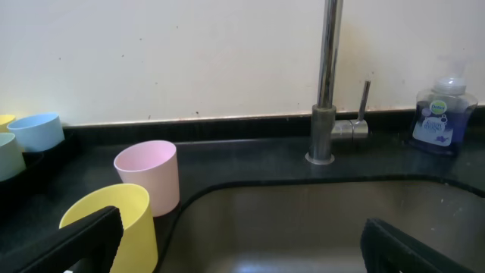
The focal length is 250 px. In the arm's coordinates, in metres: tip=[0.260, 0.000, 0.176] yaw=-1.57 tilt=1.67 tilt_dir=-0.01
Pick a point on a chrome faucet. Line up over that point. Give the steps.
Chrome faucet: pixel (326, 83)
Going straight down, the gripper lands: below the image
Error right in the image ≈ 0.101 m
Error up in the image ≈ 0.295 m
Image right, in the arm's axes = (cos(yaw), sin(yaw)) = (cos(-1.57), sin(-1.57)) = (0.001, -1.000)
Image up, in the arm's axes = (-sin(yaw), cos(yaw)) = (1.000, 0.001)
Move = error right × image right + error up × image up = 0.101 × (0.001, -1.000) + 0.295 × (1.000, 0.001) = (0.295, -0.101) m
New position = tip + move = (0.260, 0.000) + (0.295, -0.101) = (0.555, -0.101) m
Distance to move = √(0.295² + (-0.101)²) = 0.312 m
Lined up to begin with (within 0.02 m)? 0.312 ≥ 0.02, so no
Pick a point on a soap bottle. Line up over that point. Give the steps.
Soap bottle: pixel (445, 114)
Going straight down, the gripper lands: below the image
Error right in the image ≈ 0.269 m
Error up in the image ≈ 0.278 m
Image right, in the arm's axes = (cos(yaw), sin(yaw)) = (cos(-1.57), sin(-1.57)) = (0.001, -1.000)
Image up, in the arm's axes = (-sin(yaw), cos(yaw)) = (1.000, 0.001)
Move = error right × image right + error up × image up = 0.269 × (0.001, -1.000) + 0.278 × (1.000, 0.001) = (0.278, -0.269) m
New position = tip + move = (0.260, 0.000) + (0.278, -0.269) = (0.538, -0.269) m
Distance to move = √(0.278² + (-0.269)²) = 0.387 m
Lined up to begin with (within 0.02 m)? 0.387 ≥ 0.02, so no
